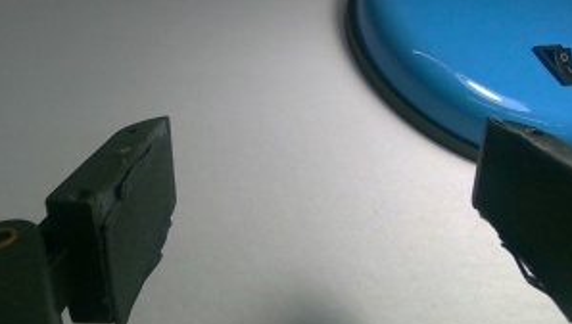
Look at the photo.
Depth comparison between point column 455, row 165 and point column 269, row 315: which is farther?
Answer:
point column 455, row 165
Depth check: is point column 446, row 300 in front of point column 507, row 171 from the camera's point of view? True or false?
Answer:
false
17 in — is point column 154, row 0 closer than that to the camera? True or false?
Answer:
true
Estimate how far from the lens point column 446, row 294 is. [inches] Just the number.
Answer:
5.3
